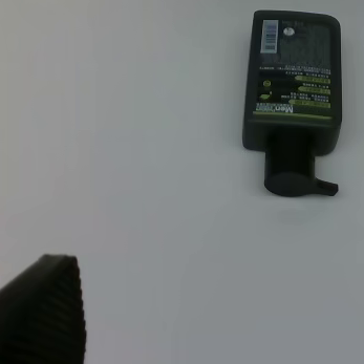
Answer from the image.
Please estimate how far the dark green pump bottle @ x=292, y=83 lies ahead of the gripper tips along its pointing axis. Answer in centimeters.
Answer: Close to 29.2 centimeters.
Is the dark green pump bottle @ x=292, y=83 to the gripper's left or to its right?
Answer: I'd say right.
